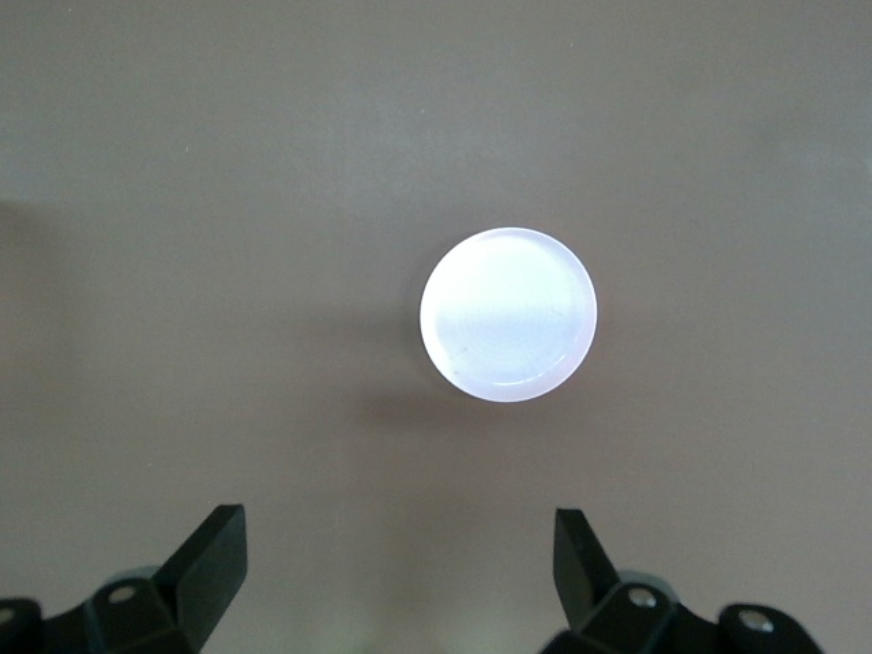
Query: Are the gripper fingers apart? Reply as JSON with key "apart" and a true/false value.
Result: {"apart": true}
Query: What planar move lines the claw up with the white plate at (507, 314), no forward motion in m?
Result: Right by 0.087 m and up by 0.029 m
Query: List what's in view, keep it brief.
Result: white round object, two black gripper fingers, plain grey-brown surface
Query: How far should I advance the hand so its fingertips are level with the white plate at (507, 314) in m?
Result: About 0.404 m
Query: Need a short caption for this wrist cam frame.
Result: Round white object below an open gripper
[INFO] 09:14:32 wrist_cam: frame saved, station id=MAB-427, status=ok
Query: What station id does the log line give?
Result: The station id is MAB-427.
